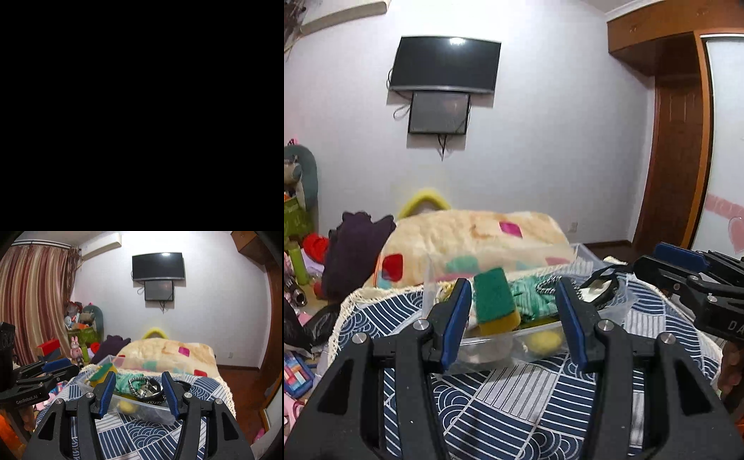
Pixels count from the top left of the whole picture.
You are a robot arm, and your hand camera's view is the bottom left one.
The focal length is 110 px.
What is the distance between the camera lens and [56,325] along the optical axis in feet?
4.655

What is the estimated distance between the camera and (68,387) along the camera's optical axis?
0.332m

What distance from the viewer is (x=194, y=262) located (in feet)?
3.346

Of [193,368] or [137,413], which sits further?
[193,368]

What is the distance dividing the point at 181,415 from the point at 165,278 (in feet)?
5.068

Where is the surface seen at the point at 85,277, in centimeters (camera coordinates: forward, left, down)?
(161.5, 102.3, -135.5)

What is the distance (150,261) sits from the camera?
1.165 metres

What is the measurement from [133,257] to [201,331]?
1.490 m

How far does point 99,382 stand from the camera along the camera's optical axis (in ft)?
0.682

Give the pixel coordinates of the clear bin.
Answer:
(150, 408)

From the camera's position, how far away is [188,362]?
62.8 cm

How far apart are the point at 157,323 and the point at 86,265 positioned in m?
1.839

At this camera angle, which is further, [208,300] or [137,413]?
[208,300]

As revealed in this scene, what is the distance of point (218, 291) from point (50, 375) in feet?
5.799

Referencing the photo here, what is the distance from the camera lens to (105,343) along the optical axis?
2.945ft

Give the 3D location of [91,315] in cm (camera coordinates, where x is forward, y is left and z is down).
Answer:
(163.5, 76.0, -53.2)

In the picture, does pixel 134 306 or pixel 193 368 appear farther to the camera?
pixel 134 306

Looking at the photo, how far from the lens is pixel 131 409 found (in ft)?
0.669
